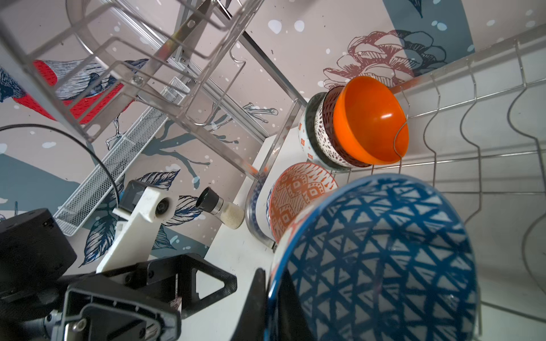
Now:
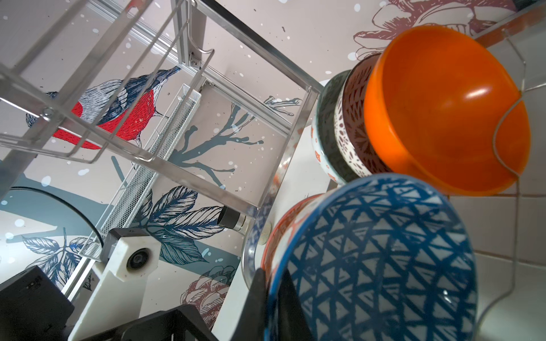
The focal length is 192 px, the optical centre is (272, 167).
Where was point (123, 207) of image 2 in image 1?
[92, 186]
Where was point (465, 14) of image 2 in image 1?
[390, 72]
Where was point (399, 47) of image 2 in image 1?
[353, 85]
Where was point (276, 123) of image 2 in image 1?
[251, 127]
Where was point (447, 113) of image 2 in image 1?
[374, 125]
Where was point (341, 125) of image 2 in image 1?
[320, 122]
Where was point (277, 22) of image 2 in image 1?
[268, 46]
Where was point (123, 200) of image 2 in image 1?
[93, 179]
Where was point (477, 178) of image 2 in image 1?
[384, 157]
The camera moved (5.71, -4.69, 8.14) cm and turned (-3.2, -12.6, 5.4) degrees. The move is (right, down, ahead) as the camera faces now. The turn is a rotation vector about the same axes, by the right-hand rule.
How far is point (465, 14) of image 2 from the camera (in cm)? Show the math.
Same point in image 1: (390, 72)
Lens distortion: small, but non-square pixels can throw off triangulation
Depth by eye: about 25.7 cm
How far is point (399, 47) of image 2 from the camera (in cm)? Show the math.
Same point in image 1: (353, 85)
Lens distortion: small, but non-square pixels can throw off triangulation
Depth by eye: about 13.1 cm
